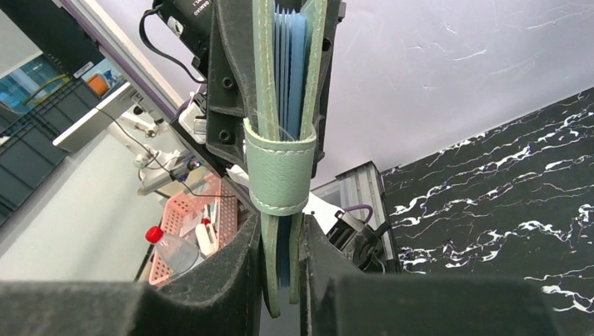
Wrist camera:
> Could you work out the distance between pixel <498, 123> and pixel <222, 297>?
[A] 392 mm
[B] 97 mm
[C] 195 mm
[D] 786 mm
D
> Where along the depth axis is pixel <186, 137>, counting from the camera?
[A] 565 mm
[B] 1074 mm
A
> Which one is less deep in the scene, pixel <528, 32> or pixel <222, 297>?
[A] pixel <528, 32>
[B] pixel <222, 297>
B
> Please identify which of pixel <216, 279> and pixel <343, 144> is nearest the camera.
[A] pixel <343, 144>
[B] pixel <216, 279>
B
